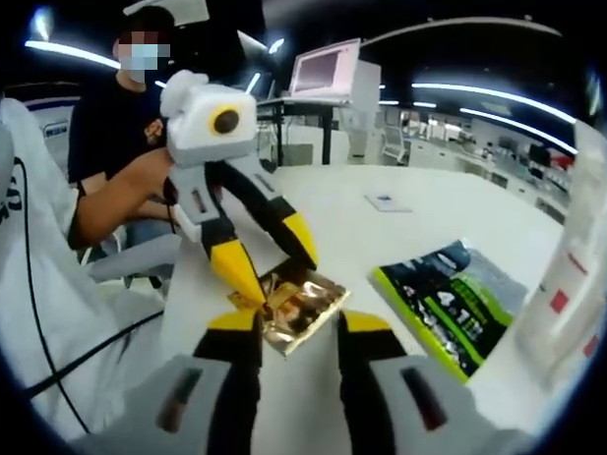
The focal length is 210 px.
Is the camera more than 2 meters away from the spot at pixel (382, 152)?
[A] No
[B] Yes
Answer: B
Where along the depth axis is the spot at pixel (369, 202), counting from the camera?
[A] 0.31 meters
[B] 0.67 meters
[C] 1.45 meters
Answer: A
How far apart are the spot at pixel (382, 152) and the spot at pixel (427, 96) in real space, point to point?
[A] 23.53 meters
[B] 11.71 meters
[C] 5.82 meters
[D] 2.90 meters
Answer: D
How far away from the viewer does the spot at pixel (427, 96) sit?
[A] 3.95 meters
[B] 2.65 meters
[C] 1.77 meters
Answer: A
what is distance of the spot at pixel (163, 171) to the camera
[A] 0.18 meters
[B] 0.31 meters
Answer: A
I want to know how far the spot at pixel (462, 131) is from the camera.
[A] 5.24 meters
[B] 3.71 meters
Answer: B
